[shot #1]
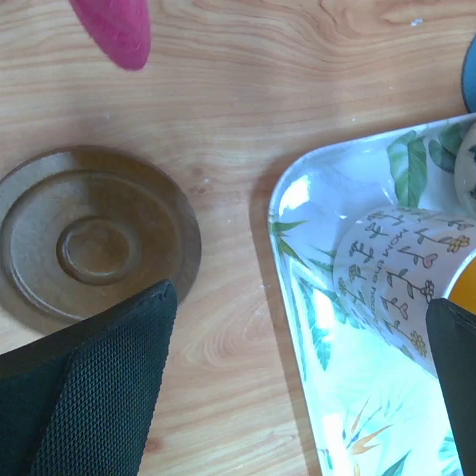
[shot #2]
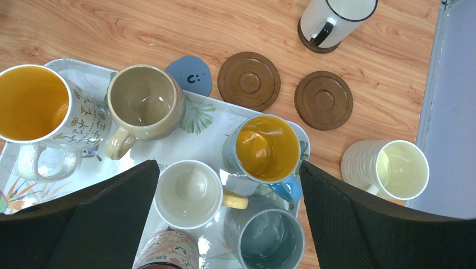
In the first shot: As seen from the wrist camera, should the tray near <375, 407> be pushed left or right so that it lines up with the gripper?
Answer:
left
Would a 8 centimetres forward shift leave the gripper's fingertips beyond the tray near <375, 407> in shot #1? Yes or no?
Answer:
yes
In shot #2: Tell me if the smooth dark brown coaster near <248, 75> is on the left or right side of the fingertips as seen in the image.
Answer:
right
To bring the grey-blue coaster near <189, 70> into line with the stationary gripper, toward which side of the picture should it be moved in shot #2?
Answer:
right
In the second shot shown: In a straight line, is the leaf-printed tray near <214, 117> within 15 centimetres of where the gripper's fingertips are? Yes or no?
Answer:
no
